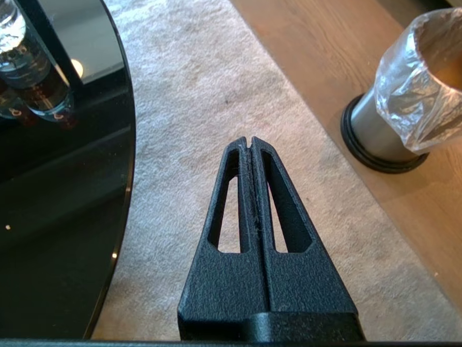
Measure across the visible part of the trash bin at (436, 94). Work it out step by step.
Real size ≈ 21.1 cm
Opposite edges: (408, 26), (455, 138)
Apparent size = √((455 - 408)² + (138 - 26)²) = 121 px
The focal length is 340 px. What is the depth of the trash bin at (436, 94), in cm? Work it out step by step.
Depth = focal length × real size / apparent size = 340 × 21.1 / 121 = 59.3 cm
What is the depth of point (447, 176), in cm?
82.7
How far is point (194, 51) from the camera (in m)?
0.940
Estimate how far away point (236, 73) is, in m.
0.916
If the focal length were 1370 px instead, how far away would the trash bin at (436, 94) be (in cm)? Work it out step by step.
Depth = focal length × real size / apparent size = 1370 × 21.1 / 121 = 238.9 cm
